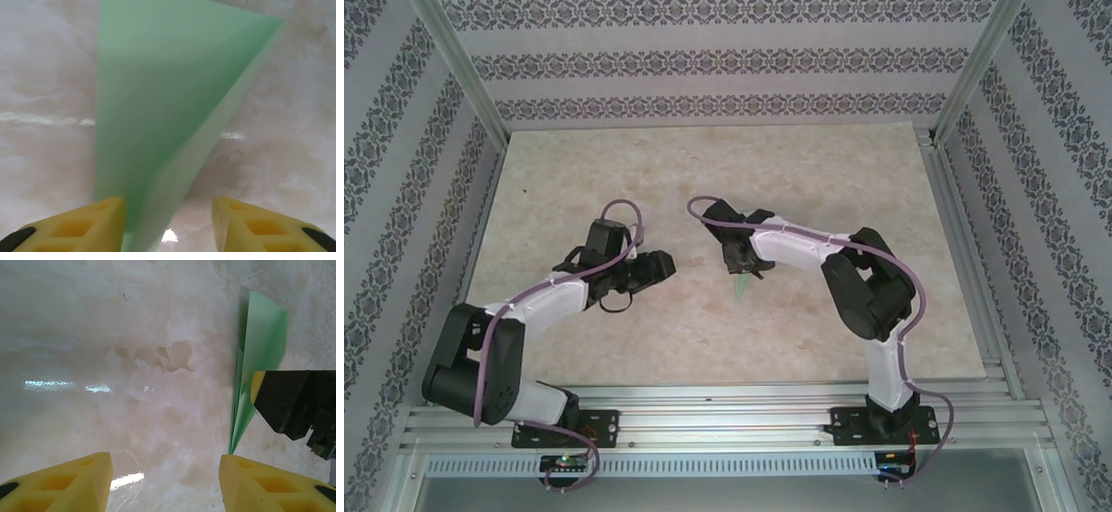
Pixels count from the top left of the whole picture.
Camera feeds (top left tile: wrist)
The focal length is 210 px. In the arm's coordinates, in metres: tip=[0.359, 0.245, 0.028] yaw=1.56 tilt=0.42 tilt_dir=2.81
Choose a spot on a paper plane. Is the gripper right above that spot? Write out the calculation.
Paper plane: at (158, 105)
Where the gripper would land: (164, 192)
Error right in the picture ≈ -0.003 m
Error up in the picture ≈ 0.046 m
Picture right, in the arm's axes = (cos(yaw), sin(yaw)) = (cos(1.56), sin(1.56)) = (0.011, 1.000)
Picture up, in the arm's axes = (-sin(yaw), cos(yaw)) = (-1.000, 0.011)
Move = error right · picture right + error up · picture up = -0.003 · (0.011, 1.000) + 0.046 · (-1.000, 0.011) = (-0.046, -0.002) m
New position = tip + move = (0.359, 0.245) + (-0.046, -0.002) = (0.313, 0.243) m
Length of the move = √((-0.046)² + (-0.002)²) = 0.046 m
Lined up (within 0.02 m)? 0.046 ≥ 0.02, so no
